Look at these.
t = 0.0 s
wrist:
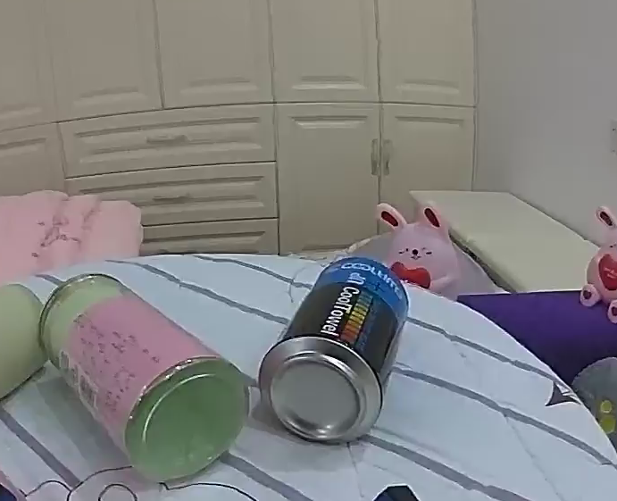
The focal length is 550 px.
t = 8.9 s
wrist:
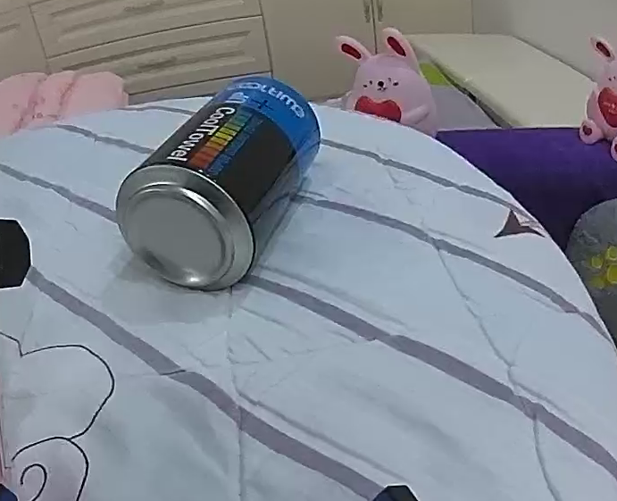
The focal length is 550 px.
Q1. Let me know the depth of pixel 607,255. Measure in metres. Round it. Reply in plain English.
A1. Maybe 0.6 m.

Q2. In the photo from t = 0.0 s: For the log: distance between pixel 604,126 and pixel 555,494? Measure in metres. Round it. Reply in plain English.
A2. I get 1.3 m.

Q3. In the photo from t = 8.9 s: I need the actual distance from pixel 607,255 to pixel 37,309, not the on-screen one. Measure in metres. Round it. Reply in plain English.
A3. 0.6 m

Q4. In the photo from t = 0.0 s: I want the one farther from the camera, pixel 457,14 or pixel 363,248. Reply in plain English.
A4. pixel 457,14

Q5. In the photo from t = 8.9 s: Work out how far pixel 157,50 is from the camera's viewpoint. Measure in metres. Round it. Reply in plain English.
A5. It's roughly 1.8 m from the lens.

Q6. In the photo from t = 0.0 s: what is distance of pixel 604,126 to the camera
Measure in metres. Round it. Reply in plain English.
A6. Approximately 1.3 m.

